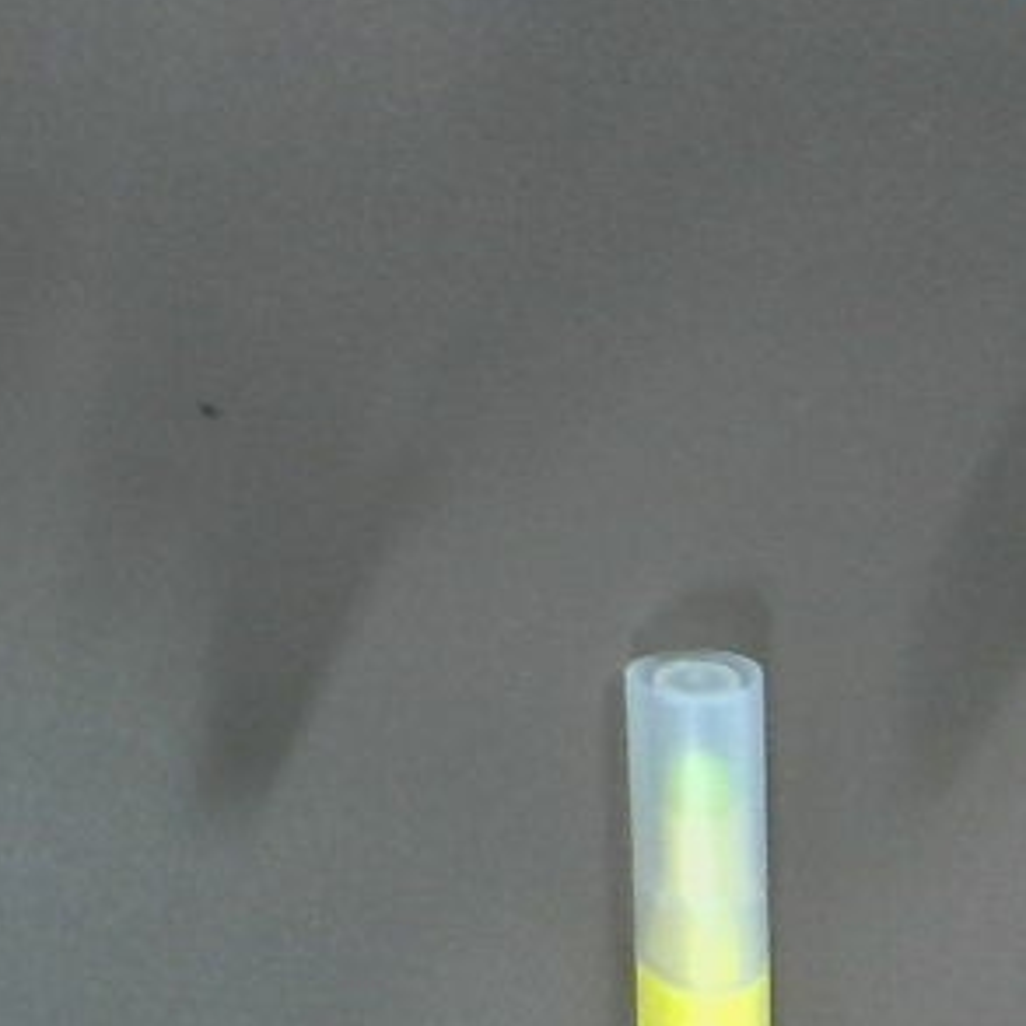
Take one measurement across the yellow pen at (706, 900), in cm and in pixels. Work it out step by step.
Actual span ~ 1.5 cm
Edge pixels: (635, 903), (765, 898)
Span in the image = sqrt((765 - 635)**2 + (903 - 898)**2) = 130 px
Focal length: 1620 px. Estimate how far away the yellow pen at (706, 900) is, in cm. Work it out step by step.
Depth = focal length * actual span / span in the image = 1620 * 1.5 / 130 = 18.7 cm
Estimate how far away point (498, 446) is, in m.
0.189
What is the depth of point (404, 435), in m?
0.189
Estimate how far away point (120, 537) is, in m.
0.190
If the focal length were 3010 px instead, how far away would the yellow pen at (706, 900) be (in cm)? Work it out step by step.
Depth = focal length * actual span / span in the image = 3010 * 1.5 / 130 = 34.7 cm
